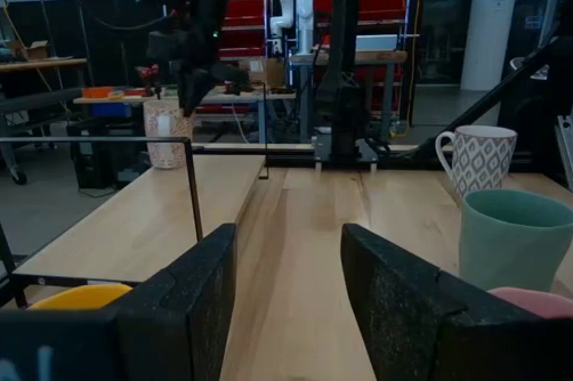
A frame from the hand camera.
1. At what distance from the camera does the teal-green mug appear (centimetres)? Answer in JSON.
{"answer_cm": 30.5}
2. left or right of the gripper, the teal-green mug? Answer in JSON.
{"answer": "right"}
